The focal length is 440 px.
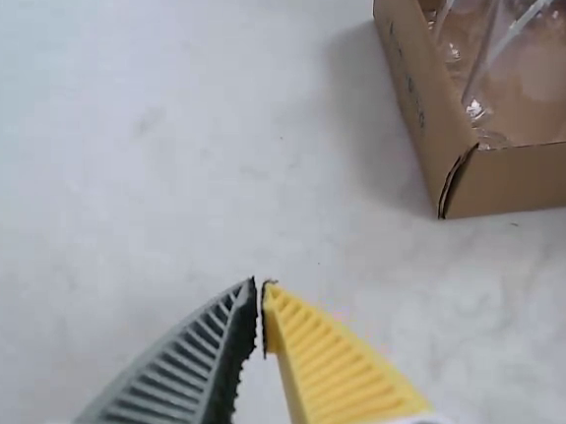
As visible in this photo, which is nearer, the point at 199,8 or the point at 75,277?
the point at 75,277

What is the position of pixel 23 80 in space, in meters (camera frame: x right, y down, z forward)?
(-0.165, -0.084, 0.285)

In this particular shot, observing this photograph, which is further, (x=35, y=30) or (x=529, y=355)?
(x=35, y=30)

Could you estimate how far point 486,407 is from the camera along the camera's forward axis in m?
0.159

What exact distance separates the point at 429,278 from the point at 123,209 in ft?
0.486

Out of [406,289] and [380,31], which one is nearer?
[406,289]

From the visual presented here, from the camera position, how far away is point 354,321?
0.591 feet

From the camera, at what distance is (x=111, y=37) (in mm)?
298

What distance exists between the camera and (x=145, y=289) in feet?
0.648

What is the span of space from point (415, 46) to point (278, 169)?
0.283 feet

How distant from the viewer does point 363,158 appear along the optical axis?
0.223 metres

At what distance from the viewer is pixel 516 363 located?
0.543 feet

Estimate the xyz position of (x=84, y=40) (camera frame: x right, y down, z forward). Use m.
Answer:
(-0.133, -0.115, 0.300)

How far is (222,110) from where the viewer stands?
0.251 metres

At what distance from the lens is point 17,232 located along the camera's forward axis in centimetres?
22.1

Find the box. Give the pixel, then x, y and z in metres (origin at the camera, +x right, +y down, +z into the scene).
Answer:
(524, 178), at (0.096, -0.013, 0.176)

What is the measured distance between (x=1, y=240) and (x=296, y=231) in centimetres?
14.5
